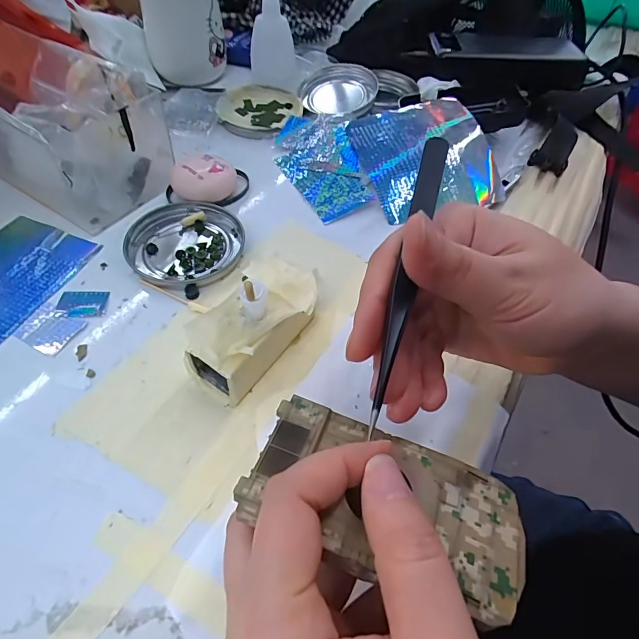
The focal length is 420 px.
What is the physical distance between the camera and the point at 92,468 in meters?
0.205

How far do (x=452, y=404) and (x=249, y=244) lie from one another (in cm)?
17.4

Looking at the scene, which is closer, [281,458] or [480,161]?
[281,458]

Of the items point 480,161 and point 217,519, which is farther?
point 480,161

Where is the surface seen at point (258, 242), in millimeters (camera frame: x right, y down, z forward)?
(-44, -55, 304)

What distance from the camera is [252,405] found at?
229mm

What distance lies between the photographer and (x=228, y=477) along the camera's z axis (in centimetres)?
20.5

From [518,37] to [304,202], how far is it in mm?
335

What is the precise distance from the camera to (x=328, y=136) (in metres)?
0.369

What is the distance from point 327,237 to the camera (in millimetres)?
310

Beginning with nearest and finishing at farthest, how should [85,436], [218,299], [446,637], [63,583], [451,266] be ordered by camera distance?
[446,637]
[451,266]
[63,583]
[85,436]
[218,299]

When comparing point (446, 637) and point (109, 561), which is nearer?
point (446, 637)

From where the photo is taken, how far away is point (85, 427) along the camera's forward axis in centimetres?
21.8

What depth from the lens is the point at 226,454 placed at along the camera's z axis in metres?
0.212

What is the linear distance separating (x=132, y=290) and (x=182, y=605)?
0.588 ft

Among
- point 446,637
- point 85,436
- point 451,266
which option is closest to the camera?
point 446,637

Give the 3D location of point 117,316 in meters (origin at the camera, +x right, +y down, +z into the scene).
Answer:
(-0.125, -0.002, 0.261)

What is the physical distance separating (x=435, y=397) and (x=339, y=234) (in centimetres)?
17.8

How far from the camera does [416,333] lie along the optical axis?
0.183 meters

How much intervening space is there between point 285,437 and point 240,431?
6.7 centimetres

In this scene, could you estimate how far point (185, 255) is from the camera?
0.288 meters

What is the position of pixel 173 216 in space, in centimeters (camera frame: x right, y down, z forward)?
(-10.9, -7.7, 31.3)

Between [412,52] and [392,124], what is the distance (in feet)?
0.443
